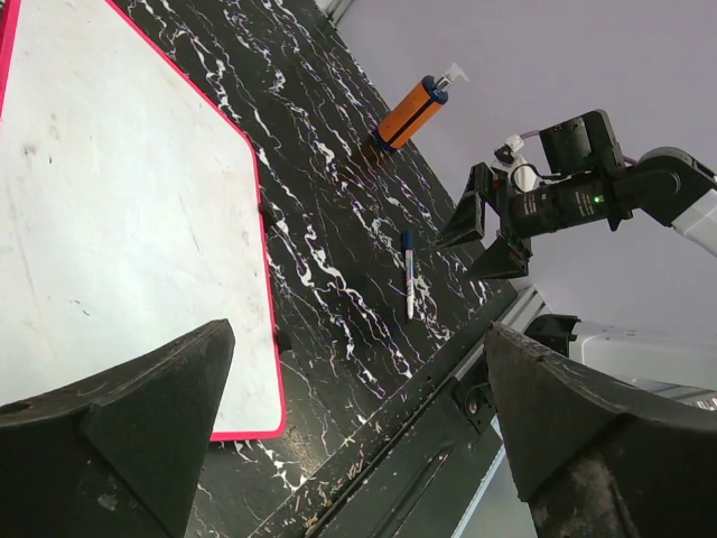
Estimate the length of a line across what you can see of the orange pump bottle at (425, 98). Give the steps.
Physical size ≈ 18.7 cm
Endpoints: (381, 146), (457, 65)
Apparent size = √((457 − 381)² + (146 − 65)²) = 111 px
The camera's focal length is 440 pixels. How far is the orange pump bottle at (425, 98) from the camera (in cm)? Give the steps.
Depth = focal length × physical size / apparent size = 440 × 18.7 / 111 = 74.1 cm
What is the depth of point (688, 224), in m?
0.413
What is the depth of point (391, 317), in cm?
60.6
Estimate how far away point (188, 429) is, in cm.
11.5
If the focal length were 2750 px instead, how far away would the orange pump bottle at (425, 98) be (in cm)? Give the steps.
Depth = focal length × physical size / apparent size = 2750 × 18.7 / 111 = 463.3 cm
